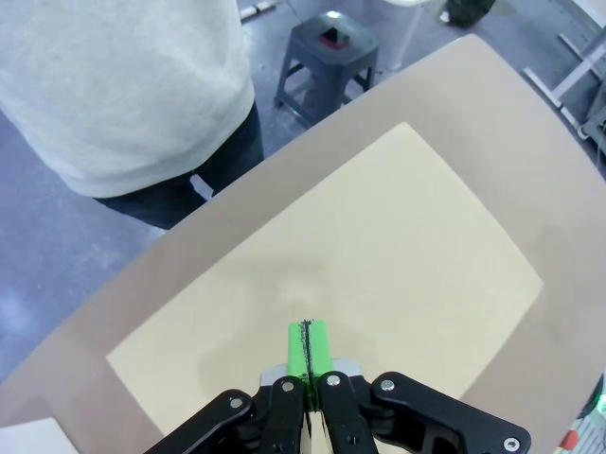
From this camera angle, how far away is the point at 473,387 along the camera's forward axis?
36.1 centimetres

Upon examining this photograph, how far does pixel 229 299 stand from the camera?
0.248 metres

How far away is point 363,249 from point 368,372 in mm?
96

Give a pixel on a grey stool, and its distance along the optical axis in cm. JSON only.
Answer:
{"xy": [327, 52], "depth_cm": 105.4}

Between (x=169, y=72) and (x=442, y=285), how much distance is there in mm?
332

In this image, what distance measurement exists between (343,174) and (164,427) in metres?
0.249

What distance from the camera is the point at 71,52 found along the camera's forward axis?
21.5cm

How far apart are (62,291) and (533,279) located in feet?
5.305

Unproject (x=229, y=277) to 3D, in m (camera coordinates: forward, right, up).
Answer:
(0.252, -0.055, -0.034)

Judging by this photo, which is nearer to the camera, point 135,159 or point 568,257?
point 135,159

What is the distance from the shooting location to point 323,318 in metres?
0.251

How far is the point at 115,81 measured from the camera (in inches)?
10.81

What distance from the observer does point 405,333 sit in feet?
0.830

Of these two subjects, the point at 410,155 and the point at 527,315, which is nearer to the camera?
the point at 410,155

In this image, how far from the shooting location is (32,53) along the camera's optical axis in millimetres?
190

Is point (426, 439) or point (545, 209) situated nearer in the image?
point (426, 439)

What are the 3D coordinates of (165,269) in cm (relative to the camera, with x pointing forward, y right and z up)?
(36.7, -15.6, -4.1)

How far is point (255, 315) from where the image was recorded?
0.810 ft

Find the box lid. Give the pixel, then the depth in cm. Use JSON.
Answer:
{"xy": [379, 274], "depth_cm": 26.4}
